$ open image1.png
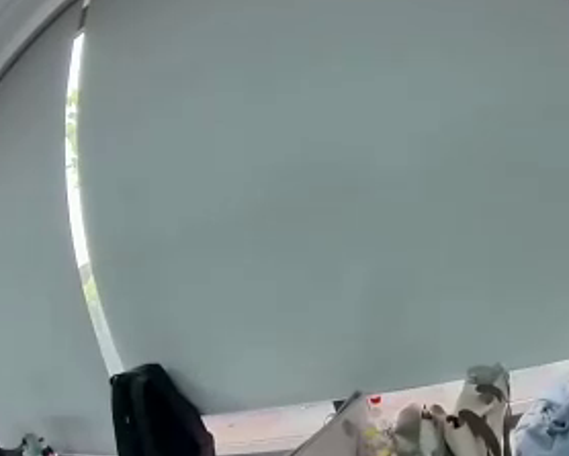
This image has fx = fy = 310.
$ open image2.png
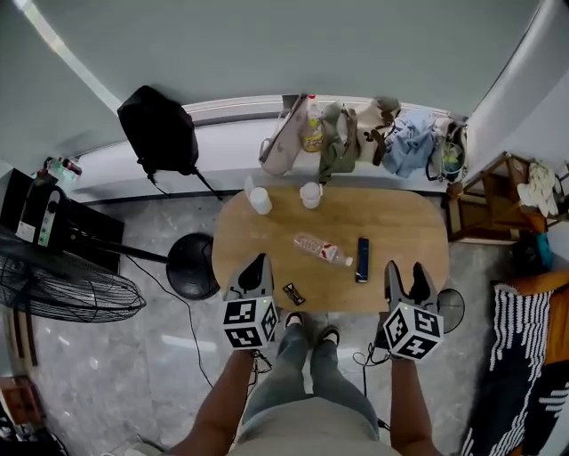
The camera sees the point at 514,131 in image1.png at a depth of 25.6 inches.
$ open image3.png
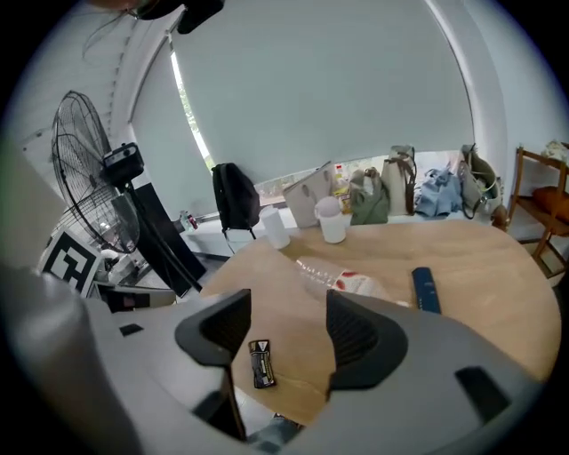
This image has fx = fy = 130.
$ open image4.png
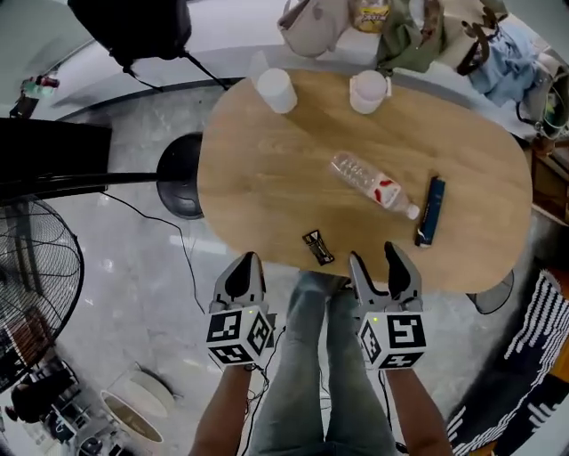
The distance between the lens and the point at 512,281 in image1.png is 23.9 inches.
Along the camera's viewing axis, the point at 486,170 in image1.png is 26.3 inches out.
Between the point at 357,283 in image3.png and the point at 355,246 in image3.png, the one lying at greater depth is the point at 355,246 in image3.png.
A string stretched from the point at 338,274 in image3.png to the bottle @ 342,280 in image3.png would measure 0.6 inches.
